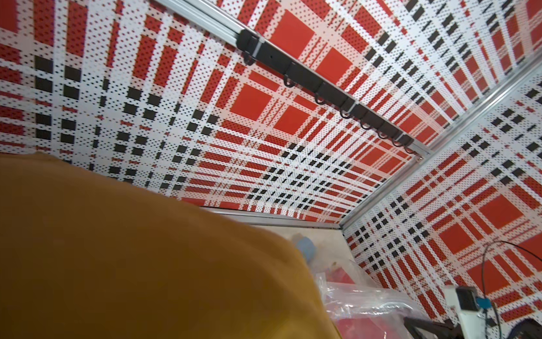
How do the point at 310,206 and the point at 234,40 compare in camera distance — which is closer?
the point at 234,40

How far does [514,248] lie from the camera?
571 mm

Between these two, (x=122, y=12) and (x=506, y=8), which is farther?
(x=506, y=8)

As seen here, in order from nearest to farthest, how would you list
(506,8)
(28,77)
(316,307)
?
(316,307)
(28,77)
(506,8)

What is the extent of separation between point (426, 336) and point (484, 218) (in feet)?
1.440

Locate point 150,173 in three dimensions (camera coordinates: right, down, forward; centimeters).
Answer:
(-28.7, 0.7, 54.8)

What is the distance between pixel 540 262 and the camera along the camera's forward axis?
529mm

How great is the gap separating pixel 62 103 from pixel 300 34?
41.5 cm

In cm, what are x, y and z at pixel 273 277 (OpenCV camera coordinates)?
(0.1, 3.4, 7.6)

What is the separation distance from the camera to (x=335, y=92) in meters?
0.444

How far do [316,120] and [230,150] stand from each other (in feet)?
0.748

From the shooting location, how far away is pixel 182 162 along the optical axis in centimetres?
55.1

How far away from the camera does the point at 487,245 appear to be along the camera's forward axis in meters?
0.616

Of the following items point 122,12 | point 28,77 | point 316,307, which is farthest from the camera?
point 28,77

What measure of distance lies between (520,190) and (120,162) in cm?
104.2

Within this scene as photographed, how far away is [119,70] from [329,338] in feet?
1.443

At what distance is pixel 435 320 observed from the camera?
692mm

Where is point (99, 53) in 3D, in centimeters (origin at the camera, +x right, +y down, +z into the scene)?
(-25.4, -16.3, 33.8)

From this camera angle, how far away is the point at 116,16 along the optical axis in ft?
1.013

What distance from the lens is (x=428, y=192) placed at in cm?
76.4

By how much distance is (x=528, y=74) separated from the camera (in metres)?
0.580

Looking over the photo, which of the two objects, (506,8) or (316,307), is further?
(506,8)

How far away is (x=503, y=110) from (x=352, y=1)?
65.4cm
